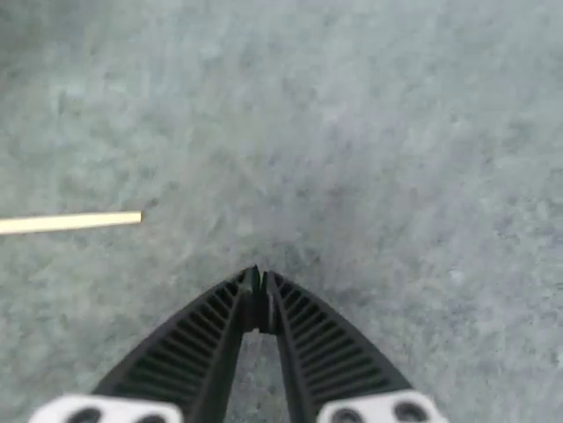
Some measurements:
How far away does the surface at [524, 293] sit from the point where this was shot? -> Depth: 21.6cm.
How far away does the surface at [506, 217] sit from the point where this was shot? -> Depth: 23.6cm.
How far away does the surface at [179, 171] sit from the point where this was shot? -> Depth: 19.8cm.
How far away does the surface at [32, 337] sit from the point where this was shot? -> Depth: 15.4cm.
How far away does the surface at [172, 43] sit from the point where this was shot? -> Depth: 23.5cm.
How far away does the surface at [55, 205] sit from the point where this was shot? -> Depth: 17.8cm.
